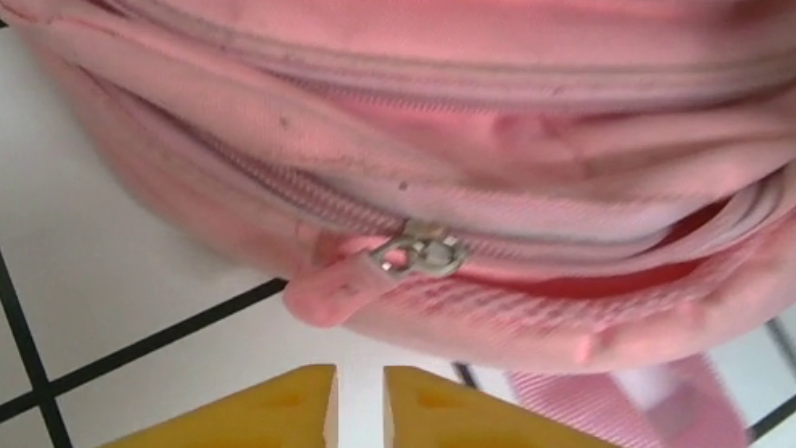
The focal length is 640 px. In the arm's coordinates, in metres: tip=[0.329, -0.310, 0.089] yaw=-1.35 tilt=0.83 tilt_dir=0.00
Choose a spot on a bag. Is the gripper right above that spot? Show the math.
Bag: at (345, 13)
Spot straight below the gripper: (291, 392)
Gap right in the image ≈ 0.002 m
Gap up in the image ≈ 0.077 m
Image right, in the arm's axes = (cos(yaw), sin(yaw)) = (cos(-1.35), sin(-1.35)) = (0.219, -0.976)
Image up, in the arm's axes = (-sin(yaw), cos(yaw)) = (0.976, 0.219)
Move = gap right · image right + gap up · image up = 0.002 · (0.219, -0.976) + 0.077 · (0.976, 0.219) = (0.076, 0.015) m
Target = tip + move = (0.329, -0.310) + (0.076, 0.015) = (0.405, -0.295) m
Distance to move = √(0.076² + 0.015²) = 0.077 m
Lined up (within 0.02 m)? 0.077 ≥ 0.02, so no
